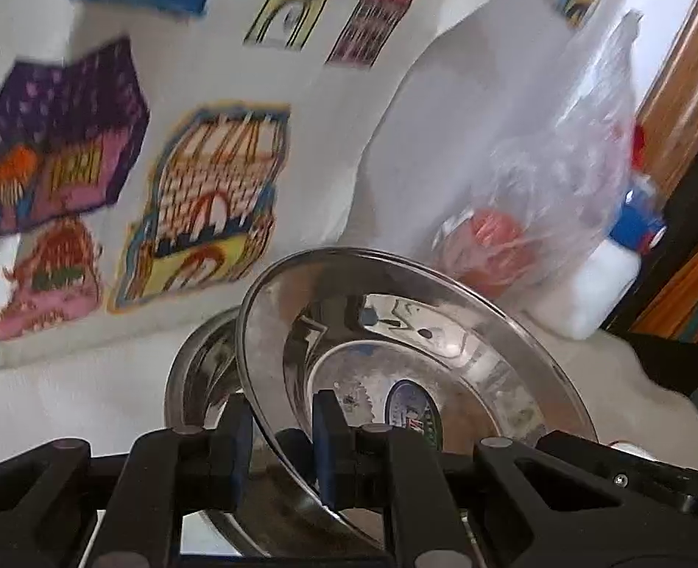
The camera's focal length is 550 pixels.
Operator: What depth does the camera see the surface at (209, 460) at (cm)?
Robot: I'd estimate 10 cm.
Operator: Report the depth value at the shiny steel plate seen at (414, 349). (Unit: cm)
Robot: The camera is 23 cm from the shiny steel plate seen at (414, 349).
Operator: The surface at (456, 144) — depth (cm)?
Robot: 39 cm from the camera.
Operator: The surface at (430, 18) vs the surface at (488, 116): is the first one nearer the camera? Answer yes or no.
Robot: yes
